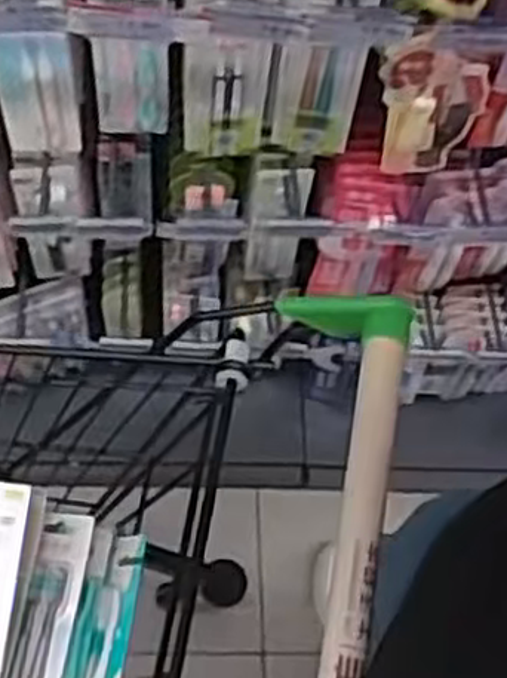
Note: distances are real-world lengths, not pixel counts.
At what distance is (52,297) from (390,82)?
0.521 metres

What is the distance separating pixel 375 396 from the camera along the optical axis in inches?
25.68

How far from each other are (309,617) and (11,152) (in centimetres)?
78.0

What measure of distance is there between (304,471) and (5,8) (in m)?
0.858

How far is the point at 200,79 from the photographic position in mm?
876

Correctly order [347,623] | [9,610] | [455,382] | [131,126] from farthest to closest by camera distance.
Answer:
[455,382] → [131,126] → [9,610] → [347,623]

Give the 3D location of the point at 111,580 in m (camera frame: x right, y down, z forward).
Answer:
(-0.108, 0.184, 0.800)

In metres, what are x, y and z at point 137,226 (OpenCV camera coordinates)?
(-0.107, -0.103, 0.953)

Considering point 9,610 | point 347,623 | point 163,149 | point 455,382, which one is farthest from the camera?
point 455,382

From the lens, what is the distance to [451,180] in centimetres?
104.5

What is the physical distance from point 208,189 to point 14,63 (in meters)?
0.233

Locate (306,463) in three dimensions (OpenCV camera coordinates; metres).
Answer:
(0.069, 0.165, 1.413)

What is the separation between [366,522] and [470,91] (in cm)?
43.3

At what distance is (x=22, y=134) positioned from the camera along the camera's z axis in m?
0.958

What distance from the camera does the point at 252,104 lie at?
923 mm

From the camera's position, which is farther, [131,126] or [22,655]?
[131,126]

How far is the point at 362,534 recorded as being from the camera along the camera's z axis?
0.625m

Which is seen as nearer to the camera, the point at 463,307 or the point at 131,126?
the point at 131,126

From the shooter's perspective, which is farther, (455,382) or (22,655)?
(455,382)

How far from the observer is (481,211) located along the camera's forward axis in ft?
3.468

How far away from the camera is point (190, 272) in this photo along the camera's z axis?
1.182 metres

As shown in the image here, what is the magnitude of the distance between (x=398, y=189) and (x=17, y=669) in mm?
581

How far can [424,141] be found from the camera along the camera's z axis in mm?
948
